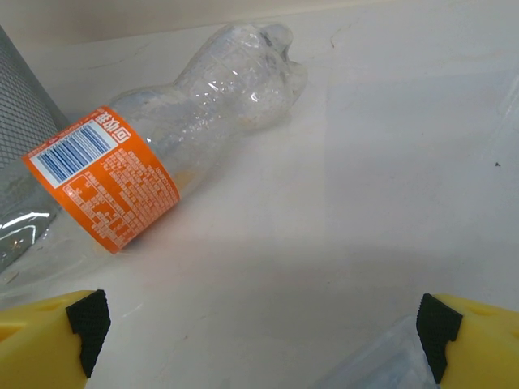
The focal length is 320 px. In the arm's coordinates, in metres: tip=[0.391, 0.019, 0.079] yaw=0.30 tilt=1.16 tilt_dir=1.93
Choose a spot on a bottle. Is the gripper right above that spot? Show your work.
Bottle: at (240, 83)
Where the gripper would land: (281, 359)
Offset right in the picture ≈ -0.016 m
Offset up in the picture ≈ 0.152 m
Picture right, in the arm's axes = (cos(yaw), sin(yaw)) = (cos(0.30), sin(0.30)) = (0.955, 0.296)
Picture up, in the arm's axes = (-sin(yaw), cos(yaw)) = (-0.296, 0.955)
Move = offset right * picture right + offset up * picture up = -0.016 * (0.955, 0.296) + 0.152 * (-0.296, 0.955) = (-0.060, 0.140) m
Target = tip + move = (0.391, 0.019) + (-0.060, 0.140) = (0.331, 0.159) m
Length of the move = sqrt((-0.060)^2 + 0.140^2) = 0.152 m
Lined up (within 0.02 m)? 0.152 >= 0.02, so no
